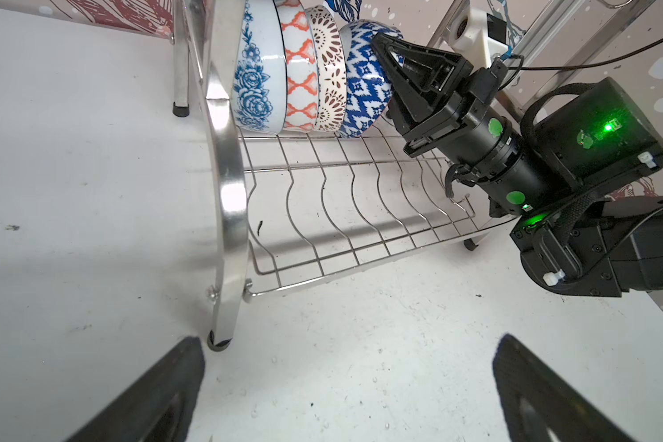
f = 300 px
**Question:** how far is the blue bowl @ x=360, y=89 in front of gripper along the direction its pointing
**Answer:** 20.7cm forward.

**Question:** how far is the rack @ x=227, y=194 in front of gripper along the direction its pointing
**Answer:** 5.2cm forward.

**Question:** how far is the bowls @ x=297, y=71 in front of gripper along the direction its pointing
**Answer:** 18.3cm forward.

**Question:** How far sideways must you move the gripper to be aligned with the blue bowl @ x=360, y=89?
**Answer:** Probably 1.6cm to the right.

